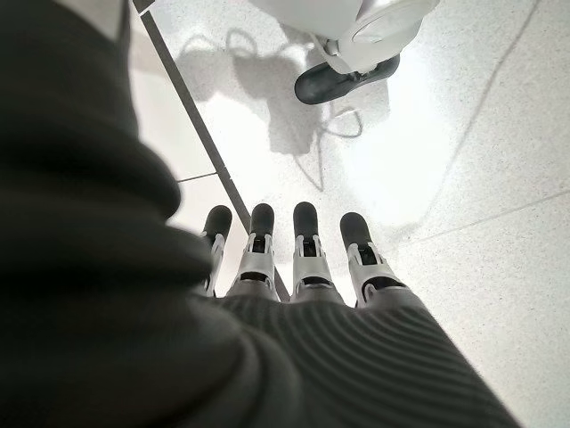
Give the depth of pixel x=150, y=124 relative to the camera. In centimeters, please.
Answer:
37.8 centimeters
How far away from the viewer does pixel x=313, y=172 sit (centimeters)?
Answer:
50.4 centimeters
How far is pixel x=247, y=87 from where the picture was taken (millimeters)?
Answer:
509 millimeters
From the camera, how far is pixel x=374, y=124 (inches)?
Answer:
18.5 inches
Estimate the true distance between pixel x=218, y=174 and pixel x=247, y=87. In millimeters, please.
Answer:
176 millimeters
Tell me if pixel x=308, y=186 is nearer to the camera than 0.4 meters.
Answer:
no
